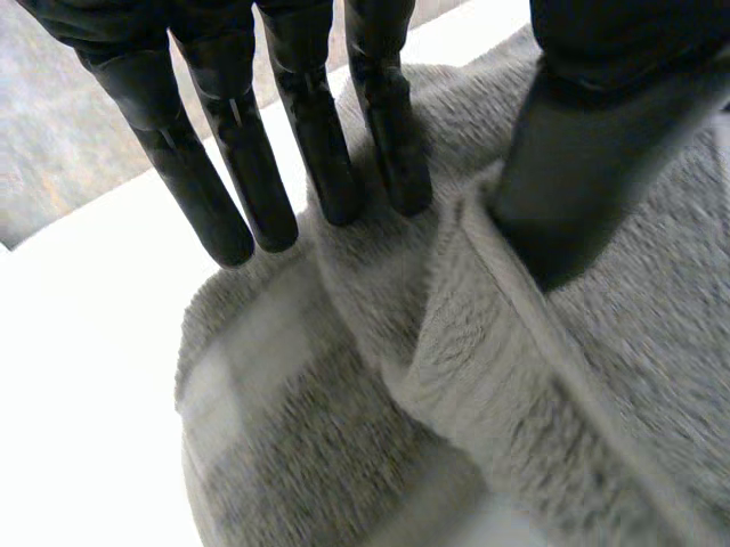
Question: closest to cam between the surface at 99,108 and the surface at 26,286?
A. the surface at 99,108
B. the surface at 26,286
Answer: B. the surface at 26,286

Question: From where this photo was taken, how far away is the surface at 64,115?
A. 55.2 cm
B. 25.1 cm
Answer: A. 55.2 cm

Question: Quick check: how far is the surface at 35,131 from the surface at 64,115?
A. 21.3 cm
B. 4.0 cm
C. 12.2 cm
D. 6.9 cm
Answer: B. 4.0 cm

Question: The surface at 18,87 is how far from the camera?
A. 31.2 cm
B. 52.6 cm
Answer: B. 52.6 cm

Question: How far is the surface at 35,131 from me, looking through this camera?
A. 25.1 cm
B. 55.0 cm
Answer: B. 55.0 cm

Question: From the camera, how far is the surface at 11,242?
A. 40.6 cm
B. 58.9 cm
C. 28.0 cm
D. 19.3 cm
Answer: B. 58.9 cm

Question: The surface at 37,182 to the surface at 18,87, how far?
A. 11.5 cm
B. 6.1 cm
Answer: A. 11.5 cm

